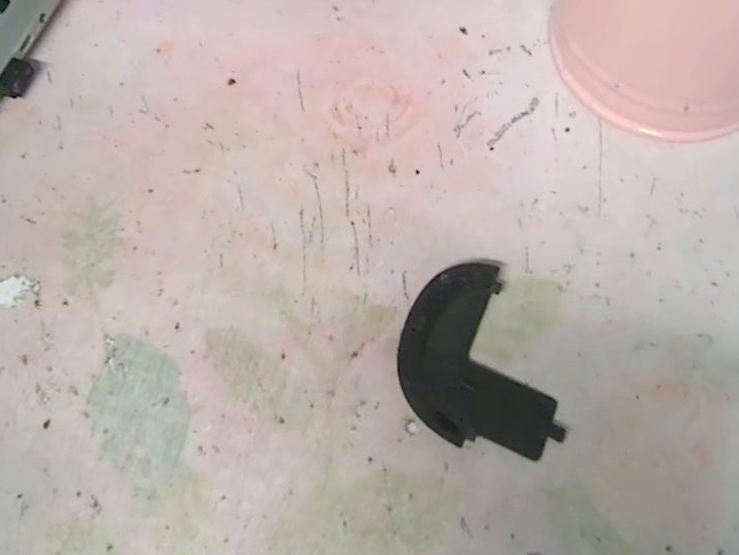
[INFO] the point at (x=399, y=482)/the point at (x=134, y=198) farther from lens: the point at (x=134, y=198)
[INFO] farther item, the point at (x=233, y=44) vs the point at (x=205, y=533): the point at (x=233, y=44)
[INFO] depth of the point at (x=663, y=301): 23.0 centimeters
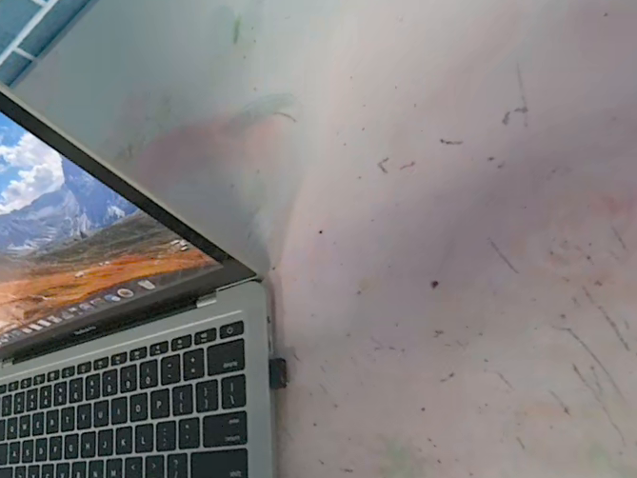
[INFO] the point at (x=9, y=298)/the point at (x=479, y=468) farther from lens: the point at (x=9, y=298)
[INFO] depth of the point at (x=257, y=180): 38.9 centimeters
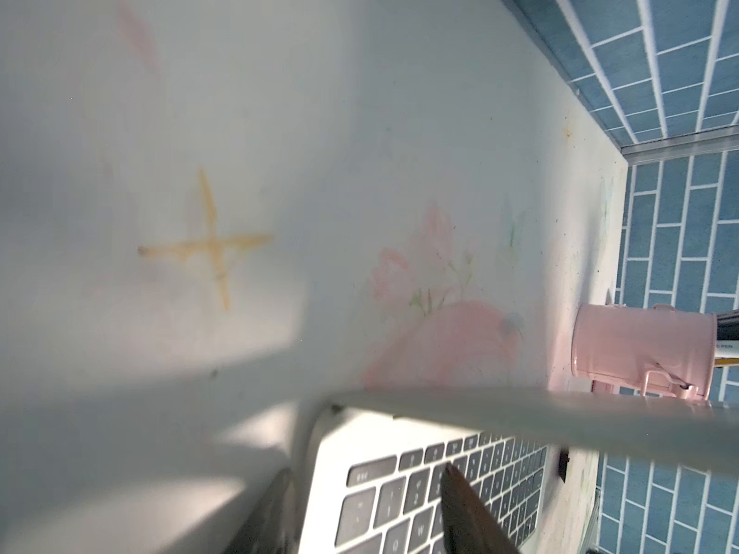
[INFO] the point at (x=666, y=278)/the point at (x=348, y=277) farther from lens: the point at (x=666, y=278)
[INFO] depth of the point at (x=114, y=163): 6.2 centimeters
